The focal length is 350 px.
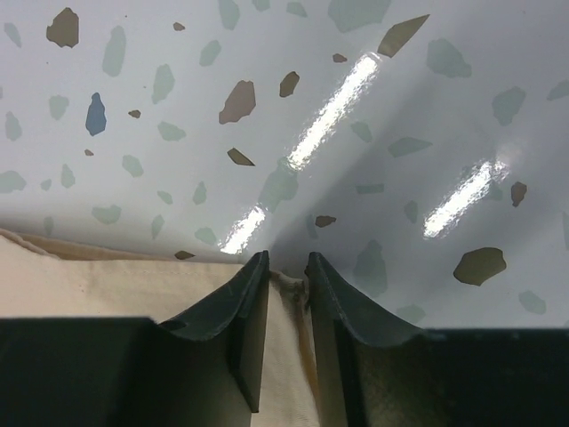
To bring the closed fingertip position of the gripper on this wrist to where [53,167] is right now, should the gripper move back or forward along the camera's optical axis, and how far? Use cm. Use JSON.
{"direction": "forward", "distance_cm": 2.8}

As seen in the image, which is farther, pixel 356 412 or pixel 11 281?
pixel 11 281

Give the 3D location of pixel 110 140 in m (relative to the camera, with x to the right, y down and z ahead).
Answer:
(-0.085, -0.037, 0.164)

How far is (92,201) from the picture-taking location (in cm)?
17.6

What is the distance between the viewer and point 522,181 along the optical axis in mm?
122

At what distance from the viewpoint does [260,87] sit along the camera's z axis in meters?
0.138

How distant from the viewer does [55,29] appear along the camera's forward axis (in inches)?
6.13

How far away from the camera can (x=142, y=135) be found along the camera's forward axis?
158 mm

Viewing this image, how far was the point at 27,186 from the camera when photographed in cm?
18.5

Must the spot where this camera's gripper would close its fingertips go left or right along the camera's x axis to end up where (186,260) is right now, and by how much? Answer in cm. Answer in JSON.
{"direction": "left", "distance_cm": 5.0}

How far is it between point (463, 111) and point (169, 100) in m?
0.117

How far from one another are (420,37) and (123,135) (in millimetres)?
132

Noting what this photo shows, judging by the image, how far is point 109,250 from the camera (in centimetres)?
18.0

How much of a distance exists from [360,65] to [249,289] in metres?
0.088

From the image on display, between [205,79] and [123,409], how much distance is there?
135 millimetres

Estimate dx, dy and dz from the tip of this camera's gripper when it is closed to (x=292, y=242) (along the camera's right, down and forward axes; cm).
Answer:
(0.2, -0.8, 0.3)

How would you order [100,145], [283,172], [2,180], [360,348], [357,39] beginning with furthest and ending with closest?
[2,180] → [100,145] → [283,172] → [357,39] → [360,348]

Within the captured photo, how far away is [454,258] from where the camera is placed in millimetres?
136

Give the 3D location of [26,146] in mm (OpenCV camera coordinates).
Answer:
(-137, -38, 178)

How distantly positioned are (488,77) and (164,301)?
0.166m

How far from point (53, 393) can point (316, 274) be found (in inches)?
3.97

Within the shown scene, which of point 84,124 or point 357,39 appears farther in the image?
point 84,124

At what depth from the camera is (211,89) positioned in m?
0.144

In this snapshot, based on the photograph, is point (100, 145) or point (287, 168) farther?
point (100, 145)

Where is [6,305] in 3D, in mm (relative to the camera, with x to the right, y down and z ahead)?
(-173, 53, 210)

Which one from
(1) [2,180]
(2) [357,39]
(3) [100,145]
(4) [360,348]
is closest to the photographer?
(4) [360,348]

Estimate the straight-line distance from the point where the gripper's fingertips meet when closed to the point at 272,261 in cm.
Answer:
1.1
